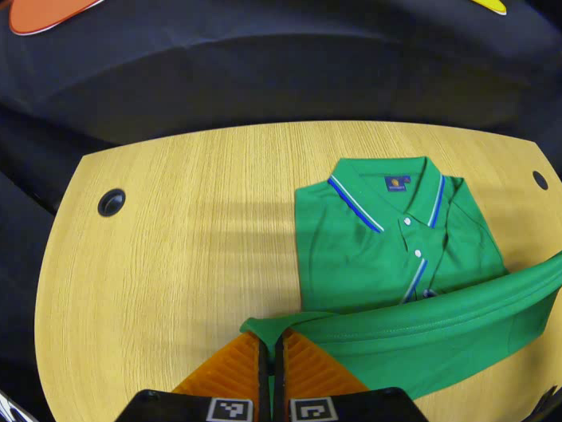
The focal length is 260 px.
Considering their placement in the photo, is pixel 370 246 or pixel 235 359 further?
pixel 370 246

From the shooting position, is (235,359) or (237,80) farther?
(237,80)

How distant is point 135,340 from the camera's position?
234 mm

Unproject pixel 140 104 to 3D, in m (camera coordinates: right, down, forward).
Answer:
(-0.225, -0.204, 0.338)

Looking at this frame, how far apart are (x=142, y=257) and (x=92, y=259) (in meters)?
0.096

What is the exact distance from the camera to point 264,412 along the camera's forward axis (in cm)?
6.0

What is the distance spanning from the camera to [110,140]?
15.65 inches

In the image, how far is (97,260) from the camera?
0.297m

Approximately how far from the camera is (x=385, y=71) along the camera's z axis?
31.7 centimetres

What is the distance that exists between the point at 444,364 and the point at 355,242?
204 millimetres

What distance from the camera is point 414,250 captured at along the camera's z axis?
285mm

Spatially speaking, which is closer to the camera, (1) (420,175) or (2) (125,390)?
(2) (125,390)

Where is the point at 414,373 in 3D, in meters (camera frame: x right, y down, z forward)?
(0.143, 0.189, 0.188)

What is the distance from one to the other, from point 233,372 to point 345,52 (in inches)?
16.16

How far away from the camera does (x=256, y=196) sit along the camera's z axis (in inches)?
13.80

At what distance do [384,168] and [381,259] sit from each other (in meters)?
0.163

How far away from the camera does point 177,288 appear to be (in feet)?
0.909

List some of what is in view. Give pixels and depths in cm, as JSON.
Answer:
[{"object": "collar", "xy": [387, 183], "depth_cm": 34.8}, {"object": "bench", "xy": [180, 239], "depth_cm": 31.6}, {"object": "shirt", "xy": [371, 255], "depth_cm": 29.0}]
